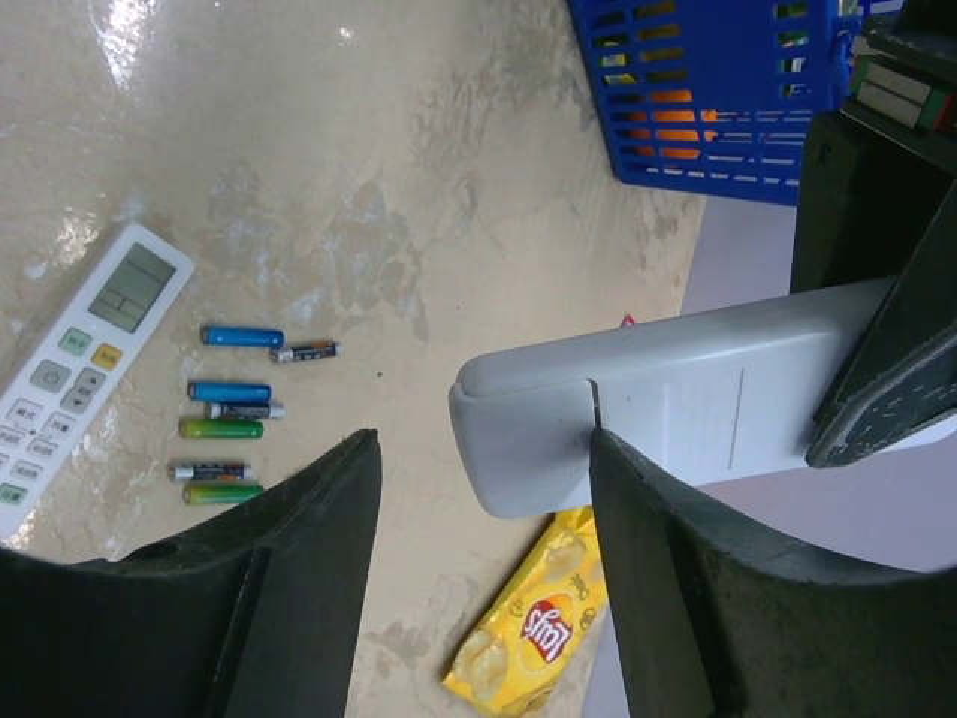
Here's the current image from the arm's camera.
**how much do we shift the wrist sideways to center the fingers on the remote near (84, 352)**
The sideways correction needed to align the end effector with the remote near (84, 352) is 180 mm to the left.

**Does the green battery near (190, 427) lie left or right of the jaws?**
In this image, the green battery near (190, 427) sits on the gripper's left.

**The remote near (84, 352) — how far ahead of the fingertips along the approach axis?**
For the fingertips to be even with the remote near (84, 352), the arm must advance 90 mm.

